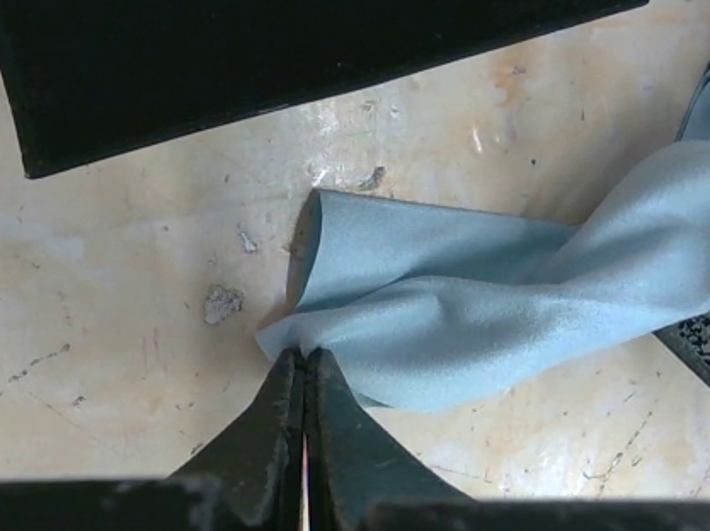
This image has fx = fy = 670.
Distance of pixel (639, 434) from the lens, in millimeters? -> 200 mm
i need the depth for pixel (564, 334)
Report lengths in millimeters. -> 139 mm
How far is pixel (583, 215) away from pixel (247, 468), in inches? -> 4.8 in
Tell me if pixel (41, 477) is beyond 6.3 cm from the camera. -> yes
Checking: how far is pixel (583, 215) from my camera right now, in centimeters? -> 17.3 cm
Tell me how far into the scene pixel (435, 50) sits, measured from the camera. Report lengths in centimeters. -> 10.8 cm
